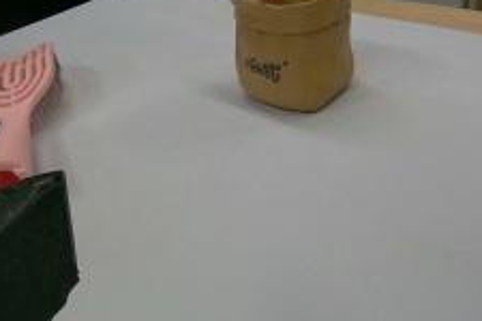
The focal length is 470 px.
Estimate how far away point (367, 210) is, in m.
0.238
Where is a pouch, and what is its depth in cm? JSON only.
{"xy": [294, 37], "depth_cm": 28.9}
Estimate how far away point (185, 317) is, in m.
0.203
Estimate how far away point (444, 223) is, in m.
0.223
